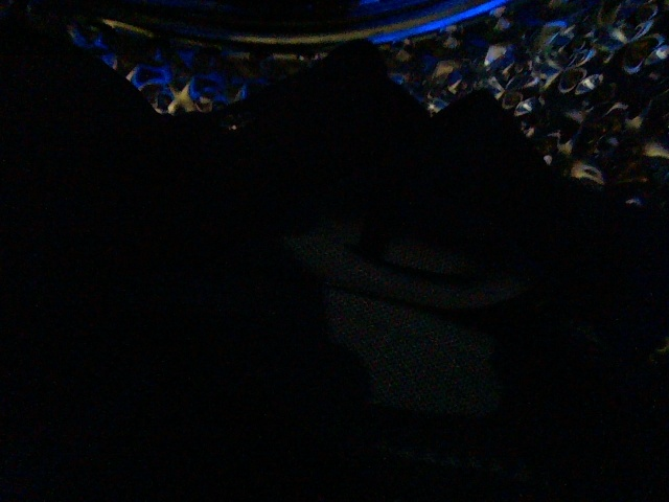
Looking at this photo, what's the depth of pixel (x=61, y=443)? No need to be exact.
That's 6 cm.

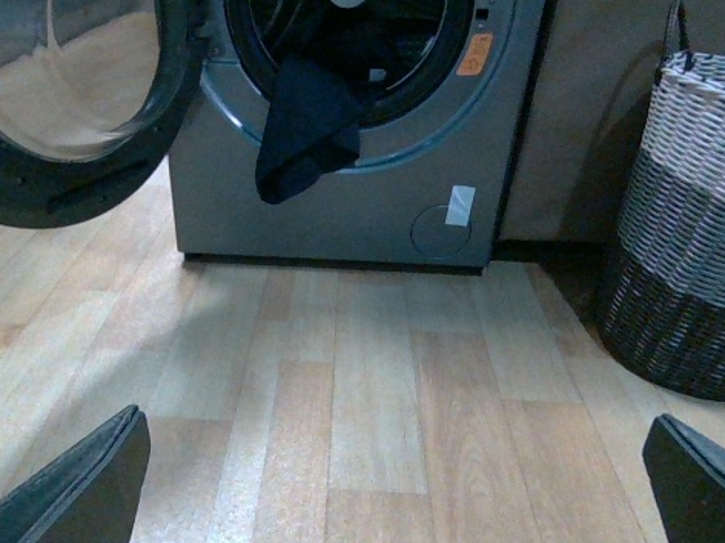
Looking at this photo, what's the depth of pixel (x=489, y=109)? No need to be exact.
That's 104 cm.

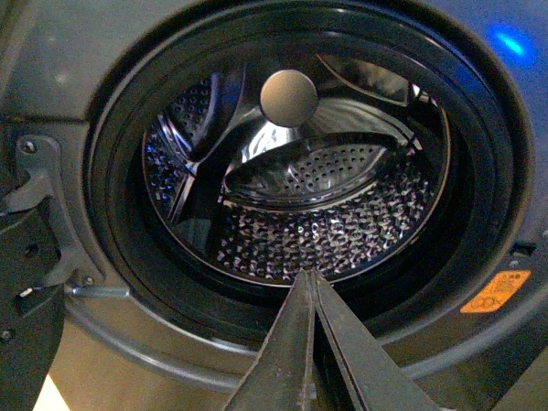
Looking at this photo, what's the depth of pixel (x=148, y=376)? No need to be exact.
That's 45 cm.

